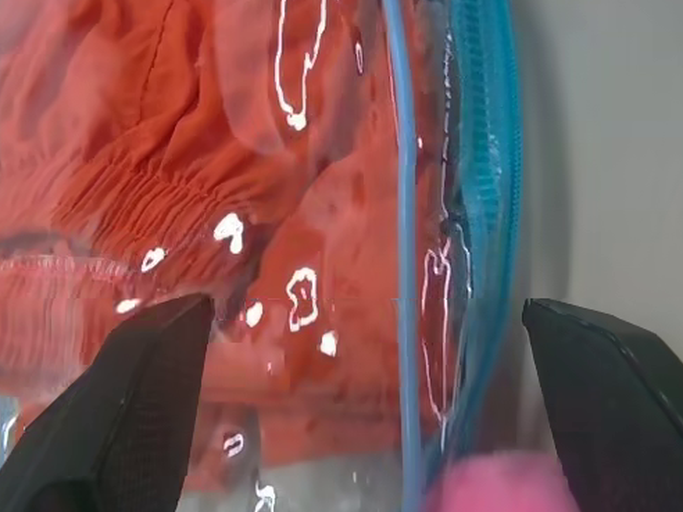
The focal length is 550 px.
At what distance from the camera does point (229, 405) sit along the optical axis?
0.12 metres

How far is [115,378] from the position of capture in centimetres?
6.7

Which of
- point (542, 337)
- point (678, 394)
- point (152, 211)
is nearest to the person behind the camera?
point (678, 394)

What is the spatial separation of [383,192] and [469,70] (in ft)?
0.11

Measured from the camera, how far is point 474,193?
113 mm

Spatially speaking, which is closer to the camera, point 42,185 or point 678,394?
point 678,394

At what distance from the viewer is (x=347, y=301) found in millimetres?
109

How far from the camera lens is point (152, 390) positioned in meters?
0.07

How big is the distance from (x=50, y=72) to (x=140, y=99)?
31mm

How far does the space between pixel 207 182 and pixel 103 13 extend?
0.06 metres

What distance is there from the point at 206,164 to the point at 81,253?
0.04 m

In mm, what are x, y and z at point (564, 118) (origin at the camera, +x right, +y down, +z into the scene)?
(52, -32, 130)

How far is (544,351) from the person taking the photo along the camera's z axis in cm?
8.9

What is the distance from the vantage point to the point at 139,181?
131 millimetres

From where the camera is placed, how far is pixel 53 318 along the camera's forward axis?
13.2cm

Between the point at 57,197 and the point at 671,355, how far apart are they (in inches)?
5.19

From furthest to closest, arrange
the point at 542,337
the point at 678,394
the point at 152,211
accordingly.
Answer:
1. the point at 152,211
2. the point at 542,337
3. the point at 678,394

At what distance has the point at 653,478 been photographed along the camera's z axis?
0.07 m

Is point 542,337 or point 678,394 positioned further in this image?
point 542,337

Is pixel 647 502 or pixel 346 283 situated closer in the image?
pixel 647 502

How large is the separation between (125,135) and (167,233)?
0.03 m

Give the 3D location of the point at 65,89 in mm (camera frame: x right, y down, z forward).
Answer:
(-71, -43, 141)

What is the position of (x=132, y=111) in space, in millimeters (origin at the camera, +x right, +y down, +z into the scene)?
(-52, -36, 136)
